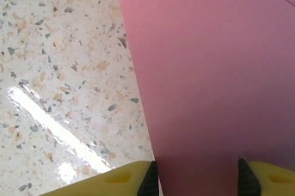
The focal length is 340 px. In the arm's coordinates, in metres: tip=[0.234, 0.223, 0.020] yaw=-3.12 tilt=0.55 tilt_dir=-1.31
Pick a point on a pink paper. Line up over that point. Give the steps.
Pink paper: at (261, 15)
Where the gripper would land: (204, 167)
Offset right in the image: about 0.018 m
Offset up in the image: about 0.047 m
Image right, in the arm's axes = (cos(yaw), sin(yaw)) = (cos(-3.12), sin(-3.12)) = (-1.000, -0.022)
Image up, in the arm's axes = (-sin(yaw), cos(yaw)) = (0.022, -1.000)
Move = offset right * image right + offset up * image up = 0.018 * (-1.000, -0.022) + 0.047 * (0.022, -1.000) = (-0.017, -0.047) m
Goal = tip + move = (0.234, 0.223) + (-0.017, -0.047) = (0.217, 0.176) m
Distance to move = sqrt((-0.017)^2 + (-0.047)^2) = 0.050 m
Already lined up (within 0.02 m)? 0.050 >= 0.02, so no
